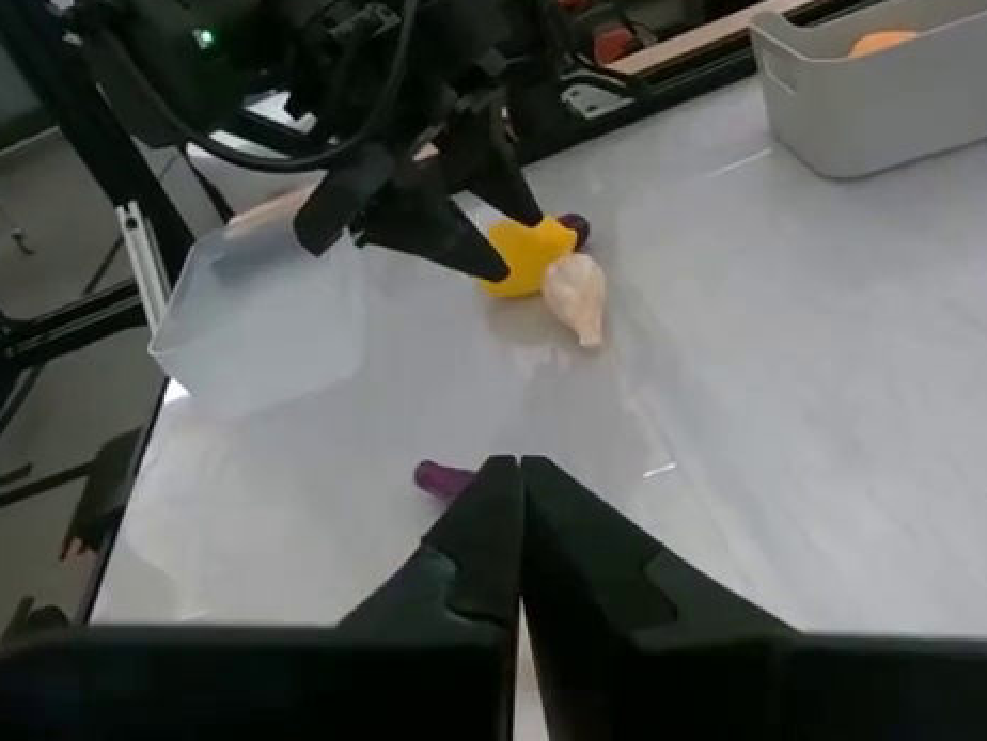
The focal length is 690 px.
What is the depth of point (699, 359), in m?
0.359
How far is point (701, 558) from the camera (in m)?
0.273
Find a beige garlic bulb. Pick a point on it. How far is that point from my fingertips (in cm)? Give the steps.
Where the fingertips would meet: at (523, 477), depth ≈ 10.9 cm
Beige garlic bulb: at (575, 282), depth ≈ 39.9 cm
Forward = object depth - fingertip depth = 39.9 - 10.9 = 29.0 cm
Right of the fingertips ≈ 5.8 cm
Down from the fingertips ≈ -6.3 cm
Distance = √(forward² + right² + down²) = √(29.0² + 5.8² + (-6.3)²) = 30.2 cm
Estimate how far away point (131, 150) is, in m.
0.583
